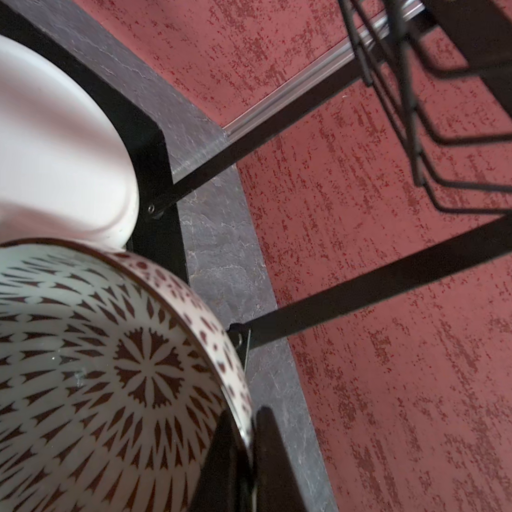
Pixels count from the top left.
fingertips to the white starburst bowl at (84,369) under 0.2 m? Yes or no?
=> Yes.
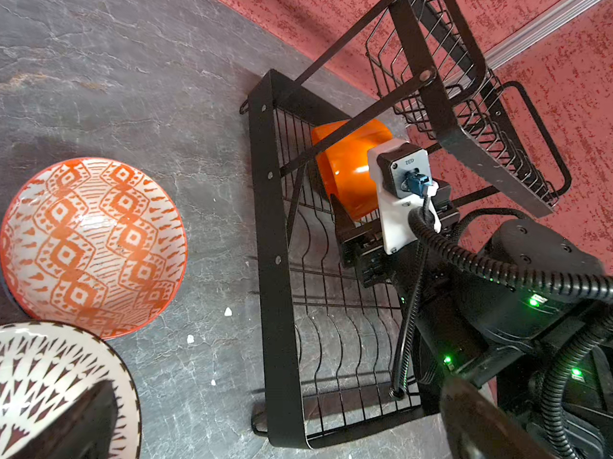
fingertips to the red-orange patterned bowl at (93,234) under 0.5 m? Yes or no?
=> Yes.
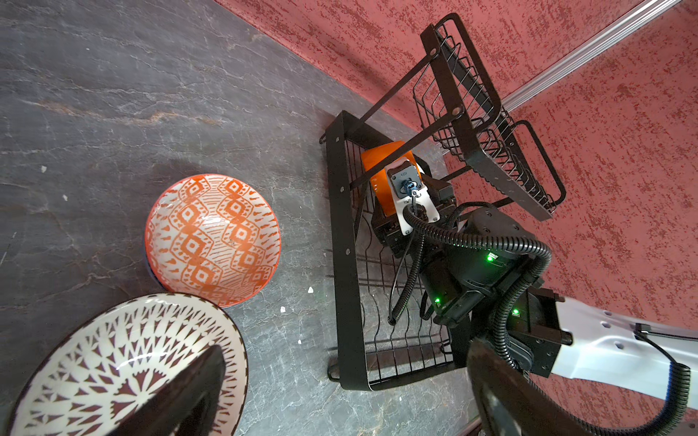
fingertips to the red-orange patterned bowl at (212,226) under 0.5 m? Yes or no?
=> Yes.
